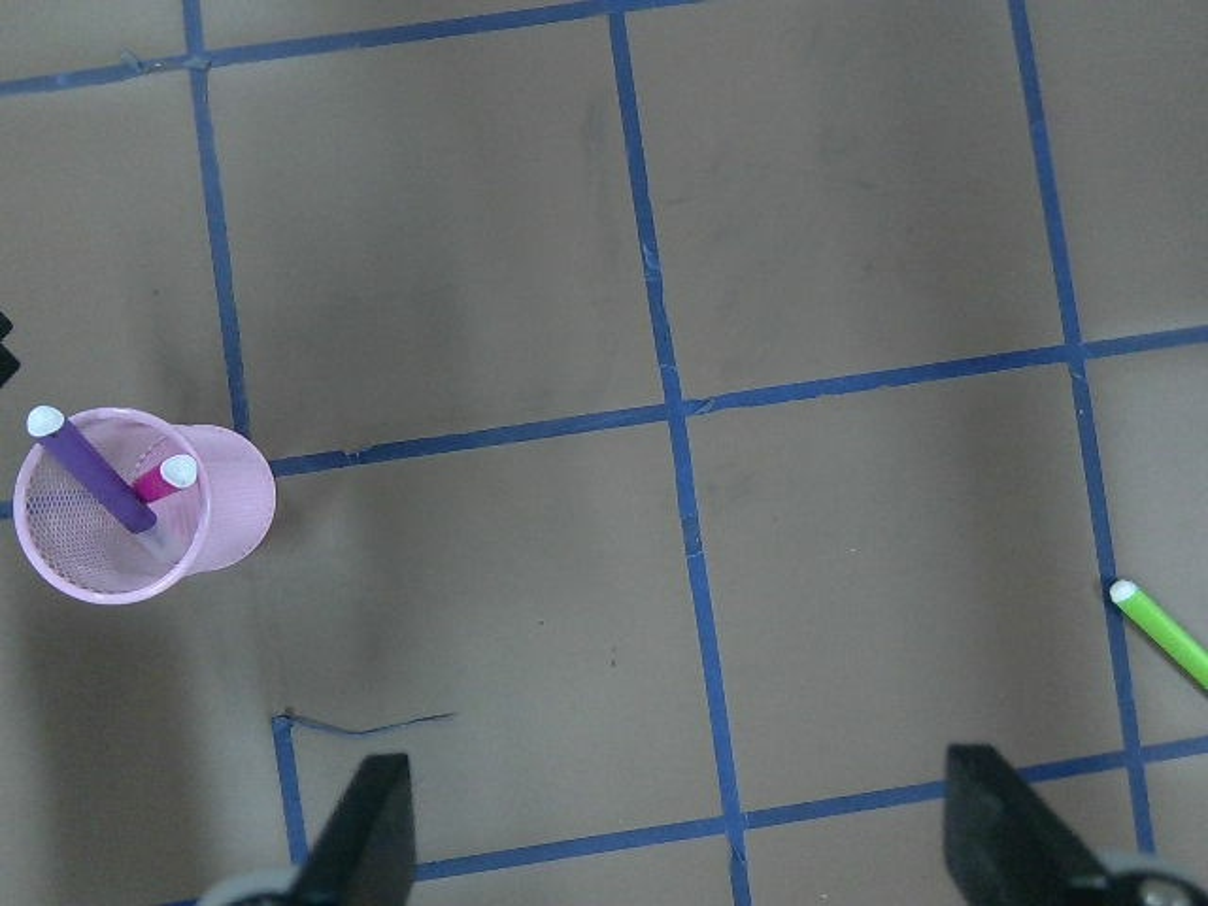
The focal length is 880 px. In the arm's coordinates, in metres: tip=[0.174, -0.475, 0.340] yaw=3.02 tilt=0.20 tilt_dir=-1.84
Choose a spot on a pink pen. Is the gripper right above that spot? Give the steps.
Pink pen: pixel (161, 480)
Spot straight below the gripper: (615, 604)
Offset right in the image: about -0.209 m
Offset up in the image: about 0.070 m
Image right, in the arm's axes = (cos(yaw), sin(yaw)) = (cos(3.02), sin(3.02)) = (-0.993, 0.121)
Image up, in the arm's axes = (-sin(yaw), cos(yaw)) = (-0.121, -0.993)
Move = offset right * image right + offset up * image up = -0.209 * (-0.993, 0.121) + 0.070 * (-0.121, -0.993) = (0.199, -0.095) m
Target = tip + move = (0.174, -0.475) + (0.199, -0.095) = (0.373, -0.570) m
Distance to move = sqrt(0.199^2 + (-0.095)^2) = 0.221 m
Lined up (within 0.02 m)? 0.221 >= 0.02, so no
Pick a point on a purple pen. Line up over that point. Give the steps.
Purple pen: pixel (93, 472)
Spot straight below the gripper: (615, 604)
Offset right in the image: about -0.231 m
Offset up in the image: about 0.072 m
Image right, in the arm's axes = (cos(yaw), sin(yaw)) = (cos(3.02), sin(3.02)) = (-0.993, 0.121)
Image up, in the arm's axes = (-sin(yaw), cos(yaw)) = (-0.121, -0.993)
Move = offset right * image right + offset up * image up = -0.231 * (-0.993, 0.121) + 0.072 * (-0.121, -0.993) = (0.221, -0.099) m
Target = tip + move = (0.174, -0.475) + (0.221, -0.099) = (0.395, -0.574) m
Distance to move = sqrt(0.221^2 + (-0.099)^2) = 0.242 m
Already lined up (within 0.02 m)? 0.242 >= 0.02, so no
